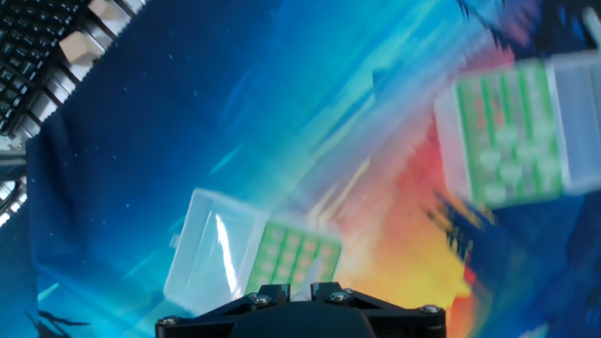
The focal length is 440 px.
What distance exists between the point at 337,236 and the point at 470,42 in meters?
0.303

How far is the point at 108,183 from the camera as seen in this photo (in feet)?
2.020

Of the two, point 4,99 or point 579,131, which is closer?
point 579,131

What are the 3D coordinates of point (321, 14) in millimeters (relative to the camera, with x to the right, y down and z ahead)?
(27, -203, 581)

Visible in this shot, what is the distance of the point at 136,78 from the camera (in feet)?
1.996

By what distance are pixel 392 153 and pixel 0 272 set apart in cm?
57.4

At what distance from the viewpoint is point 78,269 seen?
607mm

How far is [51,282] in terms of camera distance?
610 mm

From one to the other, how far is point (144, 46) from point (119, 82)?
60mm

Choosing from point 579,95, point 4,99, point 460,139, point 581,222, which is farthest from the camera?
point 4,99

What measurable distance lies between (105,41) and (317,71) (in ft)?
0.967

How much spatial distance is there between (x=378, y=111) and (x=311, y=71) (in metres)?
0.104

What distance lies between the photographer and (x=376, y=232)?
0.583 meters

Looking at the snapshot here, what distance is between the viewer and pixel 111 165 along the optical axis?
615mm

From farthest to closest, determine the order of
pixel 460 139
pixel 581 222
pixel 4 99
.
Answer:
pixel 4 99, pixel 581 222, pixel 460 139

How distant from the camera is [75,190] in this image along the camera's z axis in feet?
2.023

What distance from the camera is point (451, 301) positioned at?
1.894 feet

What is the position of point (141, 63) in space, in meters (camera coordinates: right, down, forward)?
(-0.217, -0.144, 0.607)

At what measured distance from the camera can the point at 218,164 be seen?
60.1 cm

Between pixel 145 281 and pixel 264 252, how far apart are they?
24.3 centimetres

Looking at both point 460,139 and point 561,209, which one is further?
point 561,209

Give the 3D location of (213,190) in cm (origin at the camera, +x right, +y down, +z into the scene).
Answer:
(-11.9, 2.9, 60.3)

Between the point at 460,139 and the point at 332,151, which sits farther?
the point at 332,151
